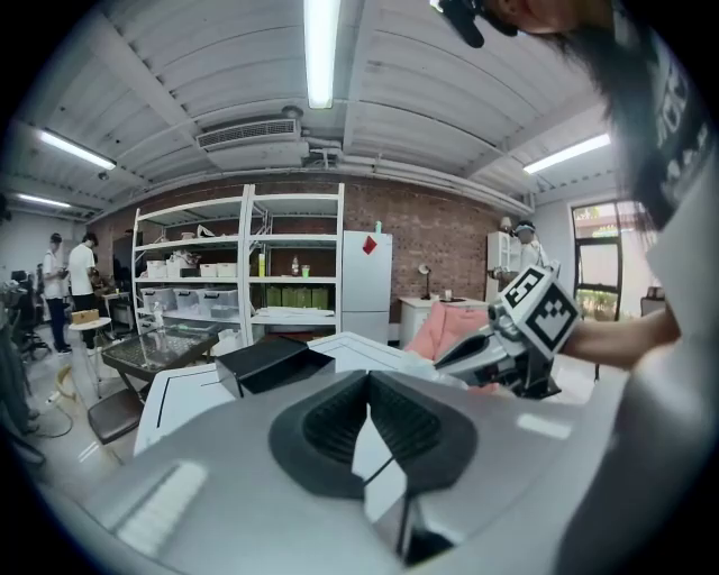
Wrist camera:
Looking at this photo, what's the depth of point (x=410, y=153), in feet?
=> 6.9 feet.
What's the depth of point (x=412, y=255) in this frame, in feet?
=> 8.4 feet.
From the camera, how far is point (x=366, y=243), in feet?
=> 5.8 feet.
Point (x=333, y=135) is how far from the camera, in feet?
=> 5.8 feet.
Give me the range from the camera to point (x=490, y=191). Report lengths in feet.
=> 7.3 feet.
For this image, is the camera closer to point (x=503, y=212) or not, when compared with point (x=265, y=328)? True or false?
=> False.
